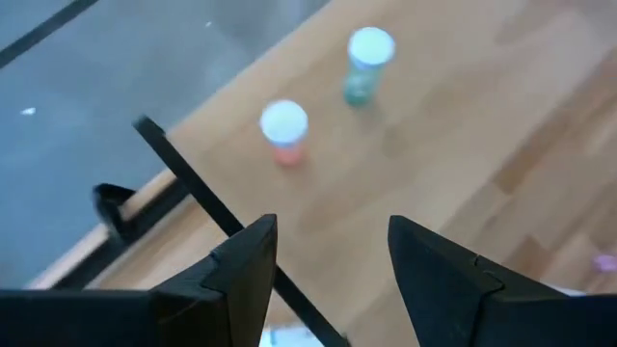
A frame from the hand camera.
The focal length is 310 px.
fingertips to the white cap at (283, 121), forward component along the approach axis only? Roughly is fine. 0.08 m
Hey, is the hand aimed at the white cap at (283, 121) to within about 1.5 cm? no
